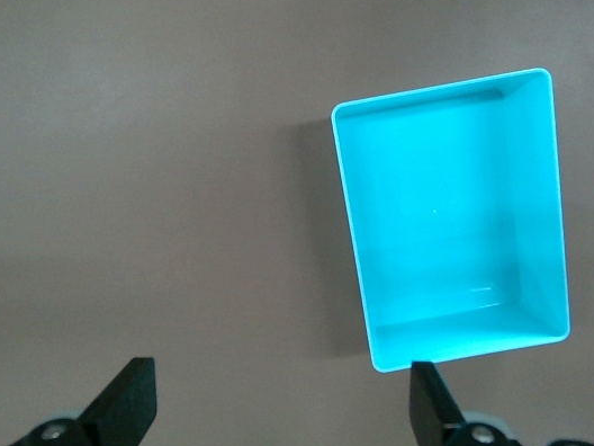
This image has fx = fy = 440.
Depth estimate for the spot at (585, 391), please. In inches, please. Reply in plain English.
The photo places the spot at (585, 391) at a depth of 25.1 inches.
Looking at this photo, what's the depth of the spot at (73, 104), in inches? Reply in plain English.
The camera is separated from the spot at (73, 104) by 22.5 inches.
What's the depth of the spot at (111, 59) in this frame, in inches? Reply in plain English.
Along the camera's viewing axis, the spot at (111, 59) is 22.0 inches out.
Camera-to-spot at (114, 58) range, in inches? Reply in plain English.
From the lens, the spot at (114, 58) is about 22.0 inches away.
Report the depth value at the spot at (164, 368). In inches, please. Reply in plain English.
The estimated depth of the spot at (164, 368) from the camera is 25.3 inches.
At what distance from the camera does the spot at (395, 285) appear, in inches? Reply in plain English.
Seen from the camera, the spot at (395, 285) lies at a depth of 24.1 inches.
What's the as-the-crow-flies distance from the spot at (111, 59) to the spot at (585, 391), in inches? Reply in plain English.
In the real scene, the spot at (111, 59) and the spot at (585, 391) are separated by 32.2 inches, point to point.
